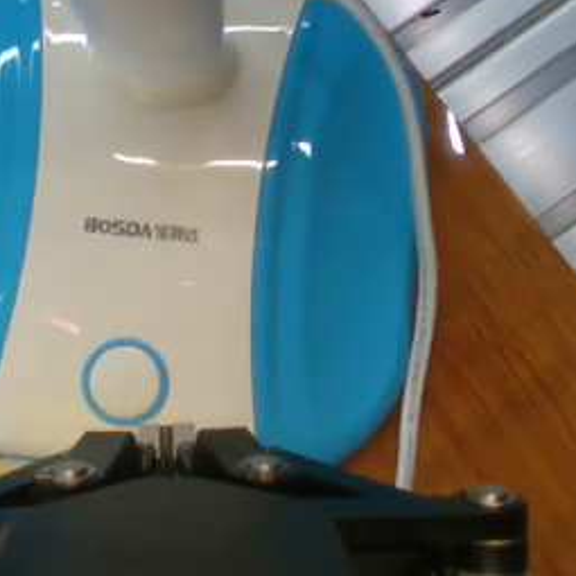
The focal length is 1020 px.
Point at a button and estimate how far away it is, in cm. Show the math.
Pixel: (125, 376)
Edge pixels: (84, 382), (166, 382)
Apparent span = 166 - 84 = 82 px
True span ~ 2.5 cm
Depth = focal length * true span / apparent span = 1020 * 2.5 / 82 = 31.1 cm
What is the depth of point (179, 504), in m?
0.12
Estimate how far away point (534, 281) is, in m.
0.34
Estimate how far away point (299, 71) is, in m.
0.32
